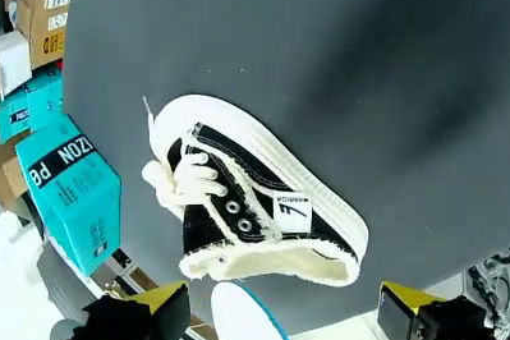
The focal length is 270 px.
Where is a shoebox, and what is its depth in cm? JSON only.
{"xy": [73, 184], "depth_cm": 38.3}
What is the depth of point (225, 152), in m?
0.23
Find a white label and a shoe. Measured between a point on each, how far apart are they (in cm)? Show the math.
White label: at (292, 206), depth ≈ 22.2 cm
Shoe: at (257, 215), depth ≈ 21.1 cm
Difference in the image plane ≈ 2.8 cm
Depth difference = 22.2 - 21.1 = 1.1 cm
Straight-line distance = √(difference in the image plane² + depth difference²) = √(2.8² + 1.1²) = 3.0 cm
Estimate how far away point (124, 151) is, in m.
0.39
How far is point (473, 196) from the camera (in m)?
0.19
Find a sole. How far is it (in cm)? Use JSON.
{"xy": [189, 110], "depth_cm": 24.2}
